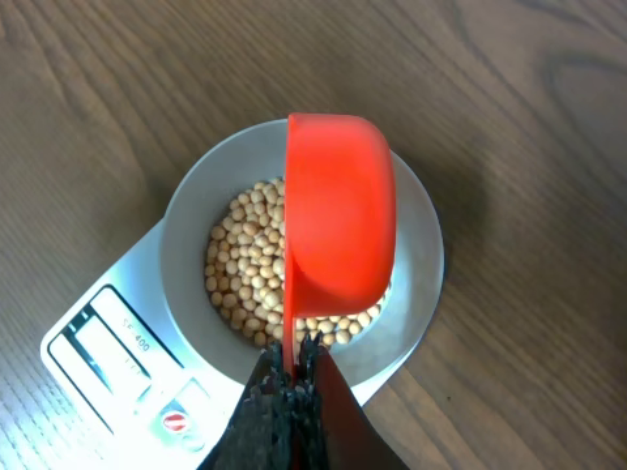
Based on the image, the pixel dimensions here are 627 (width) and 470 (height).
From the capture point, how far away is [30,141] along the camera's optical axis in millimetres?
273

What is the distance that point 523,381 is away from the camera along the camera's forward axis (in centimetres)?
25.0

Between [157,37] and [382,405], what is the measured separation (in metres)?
0.28

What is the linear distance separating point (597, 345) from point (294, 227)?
0.24 meters

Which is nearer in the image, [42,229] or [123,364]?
[123,364]

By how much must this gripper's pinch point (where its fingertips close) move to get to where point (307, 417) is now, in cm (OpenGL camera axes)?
(0.6, 0.5, 2.6)

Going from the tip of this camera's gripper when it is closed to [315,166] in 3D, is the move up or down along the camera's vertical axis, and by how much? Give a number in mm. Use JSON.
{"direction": "up", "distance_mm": 50}

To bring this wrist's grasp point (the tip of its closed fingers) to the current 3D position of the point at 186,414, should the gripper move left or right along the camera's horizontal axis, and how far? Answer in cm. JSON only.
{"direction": "left", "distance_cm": 6.2}

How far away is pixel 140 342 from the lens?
0.23m

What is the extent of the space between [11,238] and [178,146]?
0.12 meters

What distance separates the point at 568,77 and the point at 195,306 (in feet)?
0.91

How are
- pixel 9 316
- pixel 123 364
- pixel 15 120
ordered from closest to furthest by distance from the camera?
pixel 123 364, pixel 9 316, pixel 15 120

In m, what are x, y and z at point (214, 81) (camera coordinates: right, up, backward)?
(-0.067, 0.105, -0.283)

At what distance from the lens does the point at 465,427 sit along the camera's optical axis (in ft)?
0.80

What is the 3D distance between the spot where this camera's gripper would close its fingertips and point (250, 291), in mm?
116

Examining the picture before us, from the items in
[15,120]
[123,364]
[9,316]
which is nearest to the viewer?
[123,364]

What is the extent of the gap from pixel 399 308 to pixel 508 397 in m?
0.10

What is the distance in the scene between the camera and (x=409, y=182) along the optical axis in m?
0.18

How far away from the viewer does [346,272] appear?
9.7 centimetres

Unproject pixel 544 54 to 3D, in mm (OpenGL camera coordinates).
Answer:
(152, 120, -290)

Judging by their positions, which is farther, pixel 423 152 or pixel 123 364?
pixel 423 152

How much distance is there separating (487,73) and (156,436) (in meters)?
0.30

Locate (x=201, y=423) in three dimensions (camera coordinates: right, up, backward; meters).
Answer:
(-0.060, -0.101, -0.224)

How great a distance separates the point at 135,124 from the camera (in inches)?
10.88

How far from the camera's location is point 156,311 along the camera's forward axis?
0.761 feet

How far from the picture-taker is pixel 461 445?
9.55 inches
